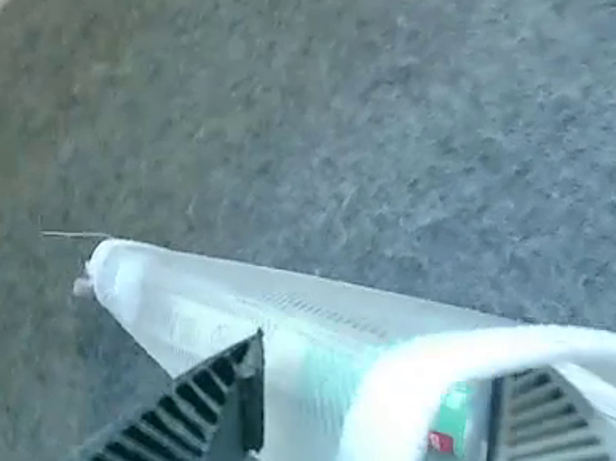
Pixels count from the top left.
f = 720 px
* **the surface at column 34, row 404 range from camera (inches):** 14
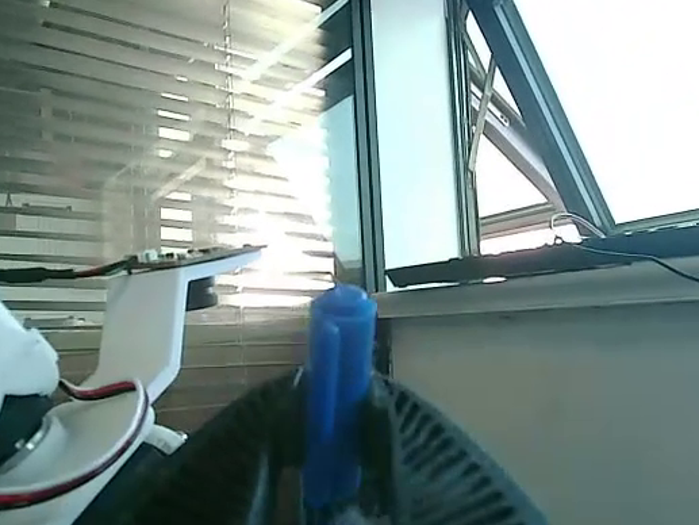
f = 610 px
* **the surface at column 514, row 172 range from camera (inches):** 43
